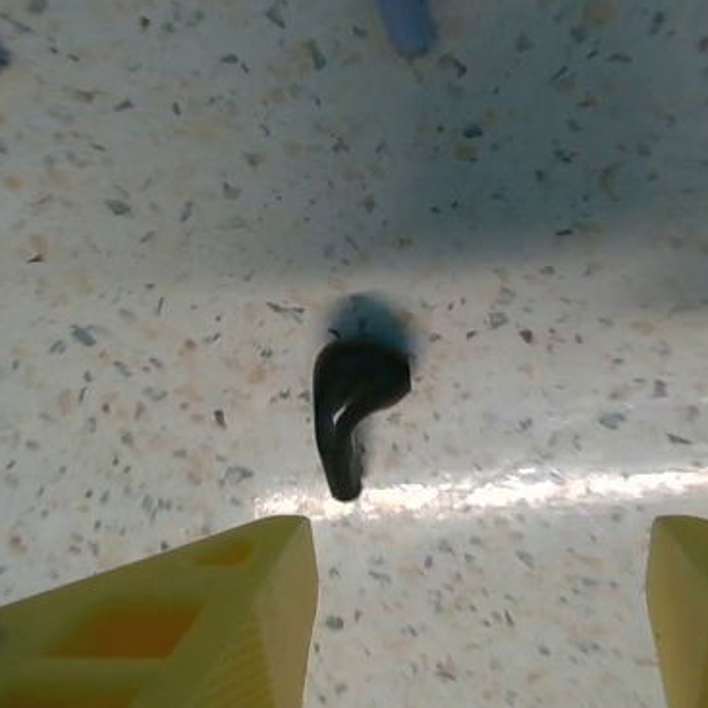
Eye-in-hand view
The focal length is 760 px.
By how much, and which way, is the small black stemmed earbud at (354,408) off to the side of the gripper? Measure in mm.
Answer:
20 mm to the left.
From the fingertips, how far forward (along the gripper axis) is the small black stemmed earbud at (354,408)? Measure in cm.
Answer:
3.3 cm.
